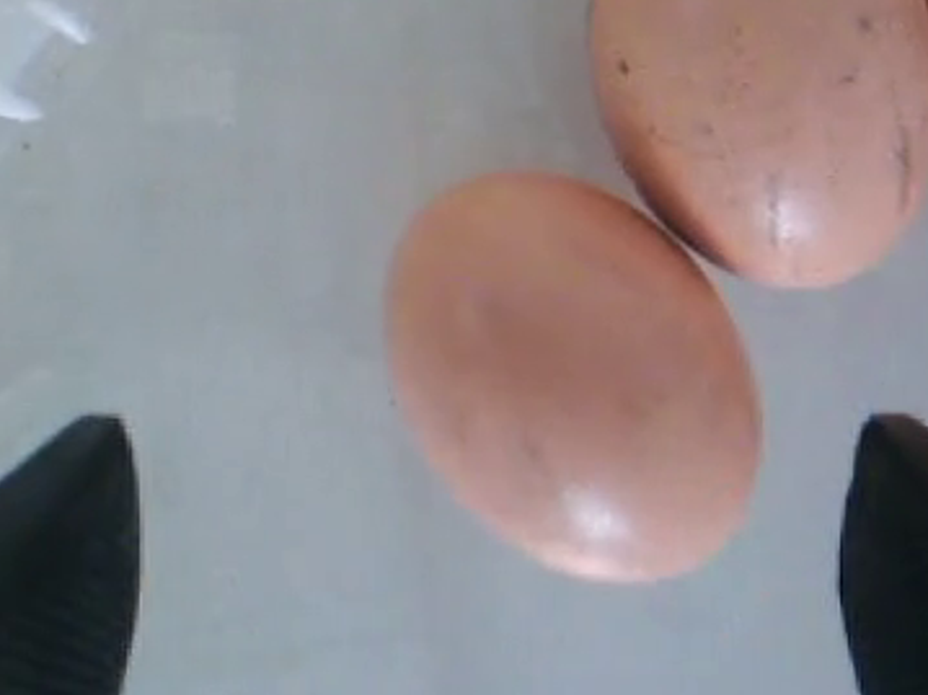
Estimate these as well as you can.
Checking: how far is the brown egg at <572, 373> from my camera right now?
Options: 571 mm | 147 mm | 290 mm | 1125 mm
147 mm
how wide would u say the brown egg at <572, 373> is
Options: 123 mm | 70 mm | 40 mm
40 mm
